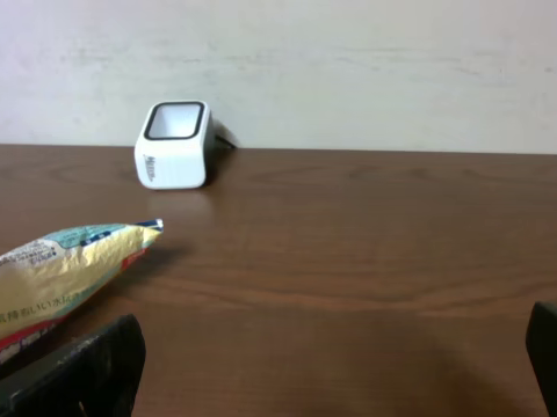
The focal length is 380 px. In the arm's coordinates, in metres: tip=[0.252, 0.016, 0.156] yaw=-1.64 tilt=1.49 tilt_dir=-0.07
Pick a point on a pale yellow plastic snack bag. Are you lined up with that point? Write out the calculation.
Pale yellow plastic snack bag: pixel (22, 291)
Where the gripper would land if lowered vertically: below the picture
Offset right in the picture ~ -0.205 m
Offset up in the picture ~ 0.122 m
Picture right, in the arm's axes = (cos(yaw), sin(yaw)) = (cos(-1.64), sin(-1.64)) = (-0.069, -0.998)
Picture up, in the arm's axes = (-sin(yaw), cos(yaw)) = (0.998, -0.069)
Move = offset right * picture right + offset up * picture up = -0.205 * (-0.069, -0.998) + 0.122 * (0.998, -0.069) = (0.136, 0.196) m
Target = tip + move = (0.252, 0.016) + (0.136, 0.196) = (0.388, 0.212) m
Length of the move = sqrt(0.136**2 + 0.196**2) = 0.239 m
Lined up (within 0.02 m)? 0.239 >= 0.02, so no
